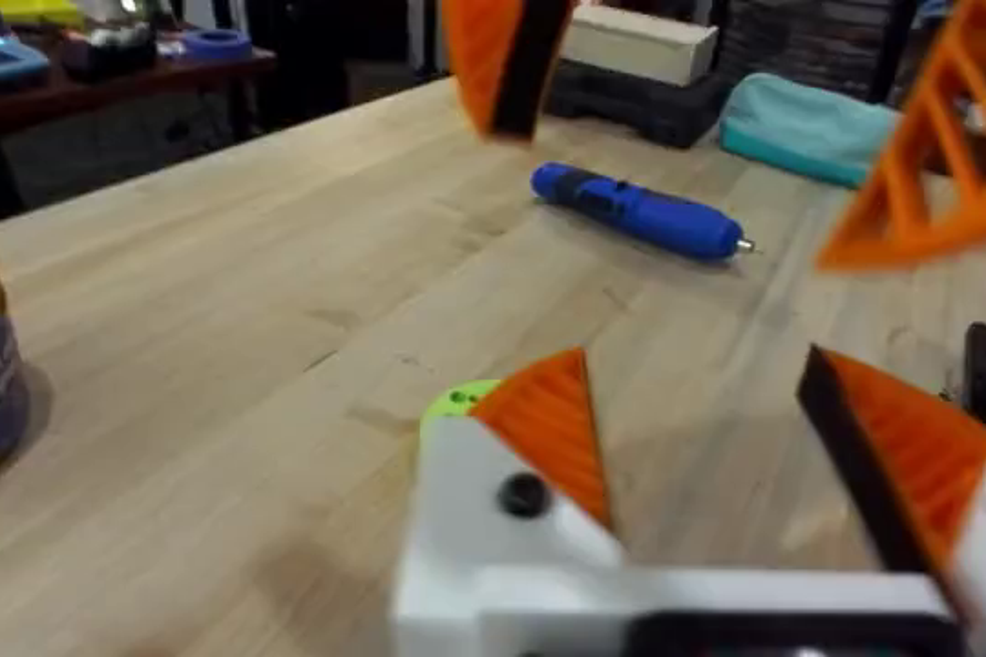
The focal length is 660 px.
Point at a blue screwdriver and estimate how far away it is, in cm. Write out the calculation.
Location: (638, 208)
Endpoints: (632, 237), (648, 191)
Span in the image = sqrt((648 - 632)^2 + (237 - 191)^2) = 49 px
Actual span ≈ 4.3 cm
Depth = focal length * actual span / span in the image = 660 * 4.3 / 49 = 57.9 cm
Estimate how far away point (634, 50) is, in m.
0.843
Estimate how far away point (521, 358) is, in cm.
44.5
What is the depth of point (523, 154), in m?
0.741
